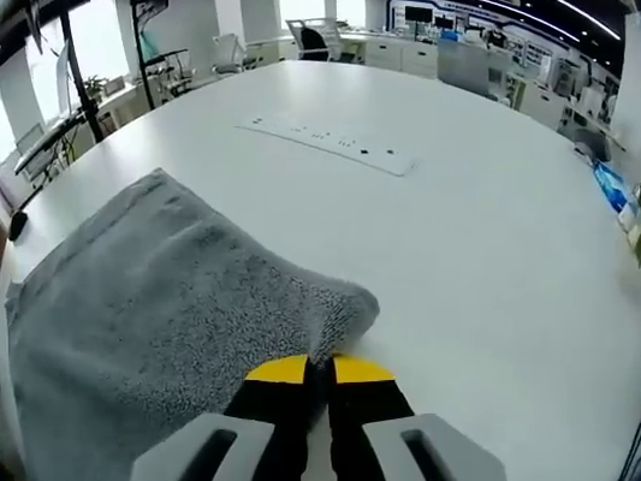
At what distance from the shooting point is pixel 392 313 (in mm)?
161

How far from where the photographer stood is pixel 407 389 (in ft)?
0.42

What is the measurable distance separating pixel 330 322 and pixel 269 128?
334mm

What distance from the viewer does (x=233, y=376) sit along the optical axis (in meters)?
0.12

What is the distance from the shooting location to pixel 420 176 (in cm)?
26.4

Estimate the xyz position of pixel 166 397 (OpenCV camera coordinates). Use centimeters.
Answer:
(-8.9, 9.2, 10.7)

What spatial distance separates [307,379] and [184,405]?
0.265ft

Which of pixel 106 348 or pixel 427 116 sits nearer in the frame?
pixel 106 348

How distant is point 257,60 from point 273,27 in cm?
100.9

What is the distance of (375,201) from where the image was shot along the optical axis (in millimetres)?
236

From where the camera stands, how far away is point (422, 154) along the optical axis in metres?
0.30

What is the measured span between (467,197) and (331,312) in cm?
20.9

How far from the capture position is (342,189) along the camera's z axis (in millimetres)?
250

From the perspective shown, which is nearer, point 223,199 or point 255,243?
point 255,243

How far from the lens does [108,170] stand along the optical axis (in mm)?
339

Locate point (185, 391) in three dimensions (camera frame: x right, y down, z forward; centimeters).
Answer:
(-7.6, 8.6, 11.1)

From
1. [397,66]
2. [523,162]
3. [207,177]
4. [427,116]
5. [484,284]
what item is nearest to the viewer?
[484,284]

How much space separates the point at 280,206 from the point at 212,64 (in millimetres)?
3498

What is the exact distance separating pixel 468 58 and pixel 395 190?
84.53 inches

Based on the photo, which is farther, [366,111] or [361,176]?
[366,111]

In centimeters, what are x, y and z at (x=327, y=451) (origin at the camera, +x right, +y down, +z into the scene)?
(0.5, 11.6, 10.4)

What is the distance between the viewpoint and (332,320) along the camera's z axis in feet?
0.39

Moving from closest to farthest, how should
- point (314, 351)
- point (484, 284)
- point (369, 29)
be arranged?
1. point (314, 351)
2. point (484, 284)
3. point (369, 29)
